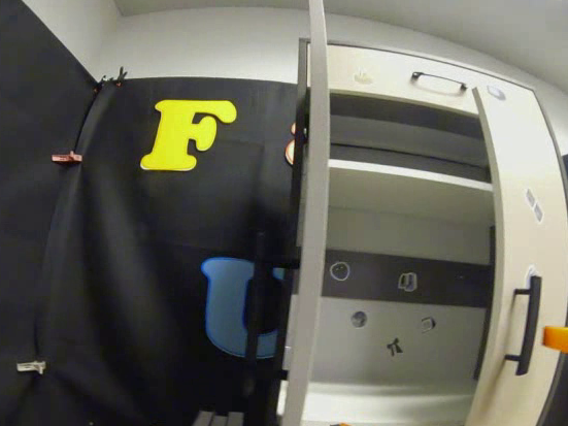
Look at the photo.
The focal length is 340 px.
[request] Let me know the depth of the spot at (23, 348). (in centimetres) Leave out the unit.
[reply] 62.0
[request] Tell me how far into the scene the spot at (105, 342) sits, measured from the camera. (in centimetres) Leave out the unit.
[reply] 81.0
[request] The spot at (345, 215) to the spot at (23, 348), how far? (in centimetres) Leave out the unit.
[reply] 95.4
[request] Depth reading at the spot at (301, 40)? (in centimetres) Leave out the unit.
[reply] 59.5
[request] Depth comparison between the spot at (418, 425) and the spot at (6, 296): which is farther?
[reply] spot at (6, 296)
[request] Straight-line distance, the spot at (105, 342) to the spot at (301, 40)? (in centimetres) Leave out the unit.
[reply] 103.8
